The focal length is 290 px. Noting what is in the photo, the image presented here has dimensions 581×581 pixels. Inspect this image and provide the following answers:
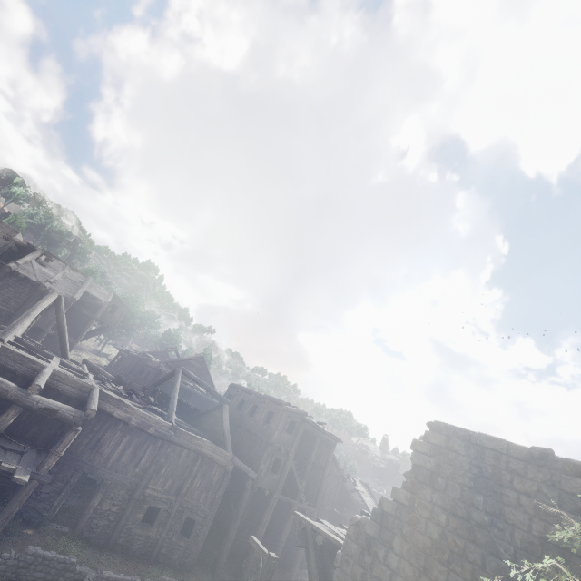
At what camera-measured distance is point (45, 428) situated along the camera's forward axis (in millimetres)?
13258

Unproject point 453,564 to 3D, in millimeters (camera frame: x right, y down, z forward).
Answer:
(4413, 7412, 7867)

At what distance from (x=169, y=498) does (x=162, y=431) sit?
3.66 meters

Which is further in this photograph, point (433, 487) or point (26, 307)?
point (26, 307)

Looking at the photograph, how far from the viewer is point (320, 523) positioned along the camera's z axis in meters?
12.0

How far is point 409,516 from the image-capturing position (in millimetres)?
9023

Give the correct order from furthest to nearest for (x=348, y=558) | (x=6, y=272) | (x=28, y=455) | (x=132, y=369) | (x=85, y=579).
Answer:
1. (x=132, y=369)
2. (x=6, y=272)
3. (x=28, y=455)
4. (x=85, y=579)
5. (x=348, y=558)

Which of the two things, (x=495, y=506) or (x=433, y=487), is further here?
(x=433, y=487)

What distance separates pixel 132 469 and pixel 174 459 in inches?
86.0

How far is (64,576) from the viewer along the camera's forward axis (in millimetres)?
10516

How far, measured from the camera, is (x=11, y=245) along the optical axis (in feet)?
87.8

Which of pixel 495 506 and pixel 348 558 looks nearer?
pixel 495 506

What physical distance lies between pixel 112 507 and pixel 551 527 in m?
17.6

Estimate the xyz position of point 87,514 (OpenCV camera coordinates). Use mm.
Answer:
(-9636, 10628, 13797)

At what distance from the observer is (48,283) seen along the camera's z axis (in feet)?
78.7

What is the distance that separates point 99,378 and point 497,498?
21.6 metres

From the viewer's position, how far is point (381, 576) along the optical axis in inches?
338

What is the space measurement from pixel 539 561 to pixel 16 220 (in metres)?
76.8

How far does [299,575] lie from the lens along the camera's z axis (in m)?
23.6

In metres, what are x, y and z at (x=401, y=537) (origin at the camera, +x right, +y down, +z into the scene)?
(3.39, 7.53, 8.84)

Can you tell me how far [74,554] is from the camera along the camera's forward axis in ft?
39.9

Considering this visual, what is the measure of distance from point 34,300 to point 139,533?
19443 millimetres

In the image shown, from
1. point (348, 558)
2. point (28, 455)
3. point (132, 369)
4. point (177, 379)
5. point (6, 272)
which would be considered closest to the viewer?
point (348, 558)
